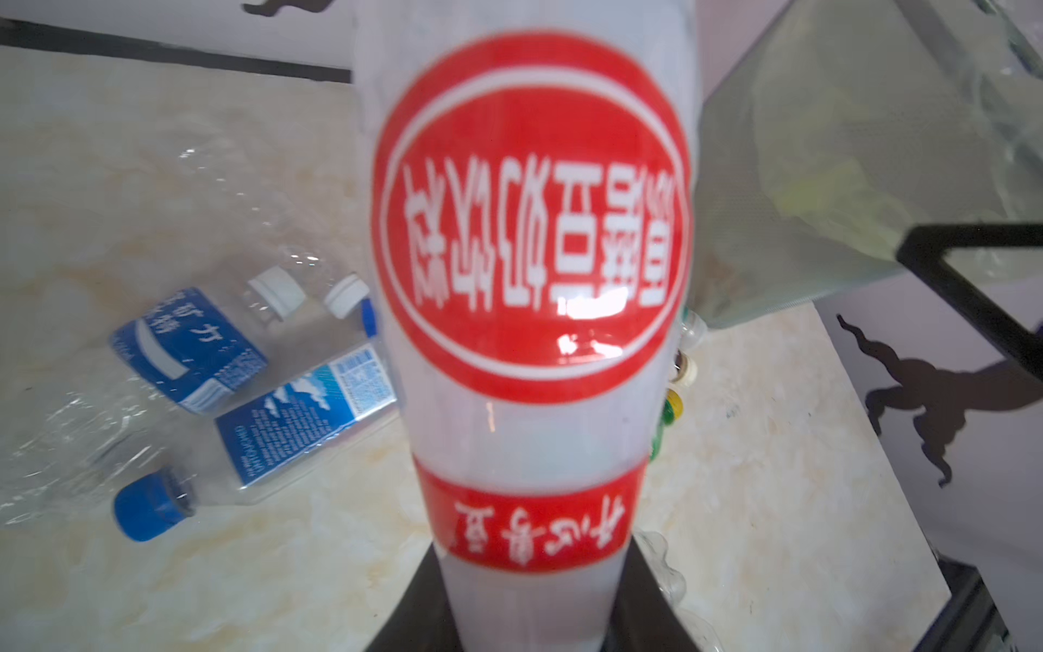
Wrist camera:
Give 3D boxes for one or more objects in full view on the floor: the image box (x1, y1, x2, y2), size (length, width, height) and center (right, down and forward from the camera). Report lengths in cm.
- clear plastic bottle: [114, 299, 396, 541]; [15.1, 6.5, 5.6]; [-15.6, 6.0, 23.9] cm

